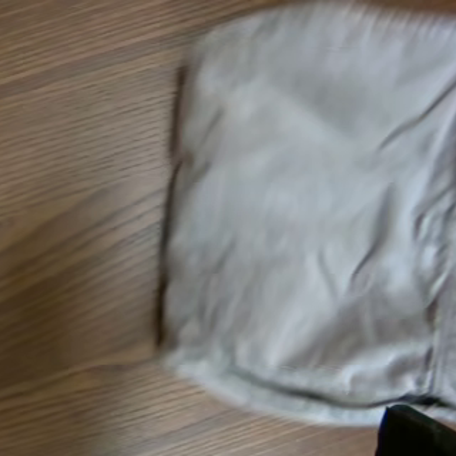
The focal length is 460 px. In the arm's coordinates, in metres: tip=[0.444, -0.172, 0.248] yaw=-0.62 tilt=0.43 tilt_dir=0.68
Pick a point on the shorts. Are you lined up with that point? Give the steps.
Shorts: pixel (359, 242)
Where the gripper would land: (119, 290)
Error right in the image ≈ 0.190 m
Error up in the image ≈ 0.037 m
Image right, in the arm's axes = (cos(yaw), sin(yaw)) = (cos(-0.62), sin(-0.62)) = (0.814, -0.581)
Image up, in the arm's axes = (-sin(yaw), cos(yaw)) = (0.581, 0.814)
Move = error right · image right + error up · image up = 0.190 · (0.814, -0.581) + 0.037 · (0.581, 0.814) = (0.176, -0.080) m
New position = tip + move = (0.444, -0.172) + (0.176, -0.080) = (0.620, -0.252) m
Distance to move = √(0.176² + (-0.080)²) = 0.193 m
Lined up (within 0.02 m)? 0.193 ≥ 0.02, so no
